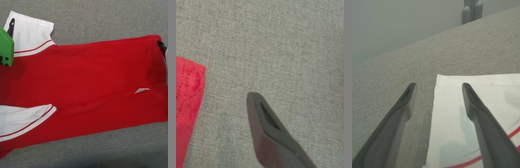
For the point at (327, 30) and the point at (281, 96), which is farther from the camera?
the point at (327, 30)
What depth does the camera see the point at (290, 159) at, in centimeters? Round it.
8 centimeters
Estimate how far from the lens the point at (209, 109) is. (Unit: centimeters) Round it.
16 centimeters
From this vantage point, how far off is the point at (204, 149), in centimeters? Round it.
15 centimeters
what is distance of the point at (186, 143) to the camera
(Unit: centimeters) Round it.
14 centimeters
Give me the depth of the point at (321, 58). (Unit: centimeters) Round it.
21 centimeters
